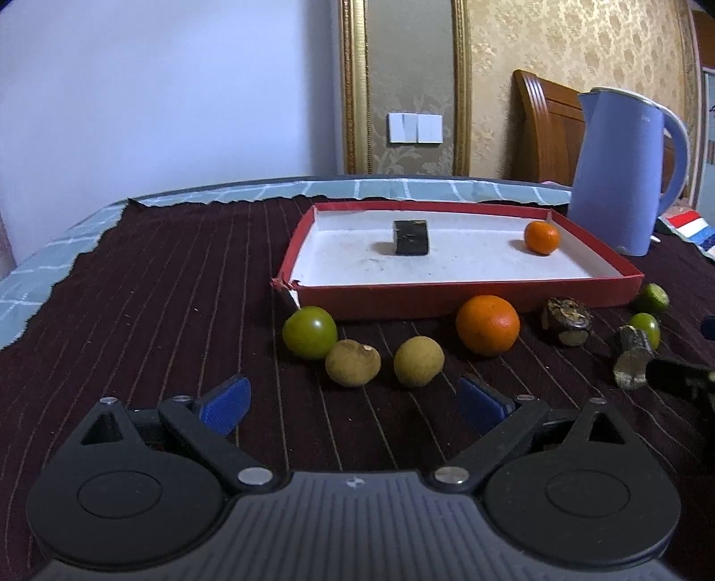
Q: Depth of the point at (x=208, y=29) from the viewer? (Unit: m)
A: 0.654
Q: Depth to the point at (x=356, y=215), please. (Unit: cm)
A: 38.1
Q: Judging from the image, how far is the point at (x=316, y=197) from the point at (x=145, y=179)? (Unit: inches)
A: 26.8
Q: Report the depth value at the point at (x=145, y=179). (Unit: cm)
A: 82.2
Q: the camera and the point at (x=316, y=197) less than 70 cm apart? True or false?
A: true
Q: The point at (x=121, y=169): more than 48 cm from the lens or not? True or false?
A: true
